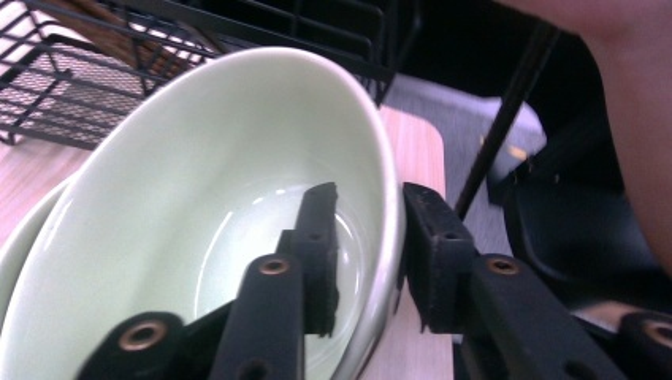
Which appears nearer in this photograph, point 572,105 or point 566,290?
point 566,290

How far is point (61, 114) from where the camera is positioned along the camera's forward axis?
225 mm

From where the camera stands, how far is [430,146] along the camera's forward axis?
1.033ft

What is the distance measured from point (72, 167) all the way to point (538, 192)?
325 millimetres

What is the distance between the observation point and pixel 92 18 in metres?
0.161

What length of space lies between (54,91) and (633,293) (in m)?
0.405

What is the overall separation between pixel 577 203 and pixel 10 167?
0.384 meters

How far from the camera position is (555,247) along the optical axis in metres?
0.234

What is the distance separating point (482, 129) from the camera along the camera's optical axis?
145.2 cm

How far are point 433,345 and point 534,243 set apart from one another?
0.100 metres

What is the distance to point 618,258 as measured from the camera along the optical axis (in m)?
0.235

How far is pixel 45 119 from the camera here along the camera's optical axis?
219mm

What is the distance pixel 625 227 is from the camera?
0.830ft

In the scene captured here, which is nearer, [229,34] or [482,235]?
[229,34]

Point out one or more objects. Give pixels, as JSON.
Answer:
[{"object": "bowl", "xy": [197, 197]}]

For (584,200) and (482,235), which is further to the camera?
(482,235)

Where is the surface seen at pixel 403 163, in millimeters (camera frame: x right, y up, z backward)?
(56, 22, -292)

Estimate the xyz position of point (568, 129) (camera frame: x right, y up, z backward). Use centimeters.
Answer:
(68.7, 18.1, -101.2)
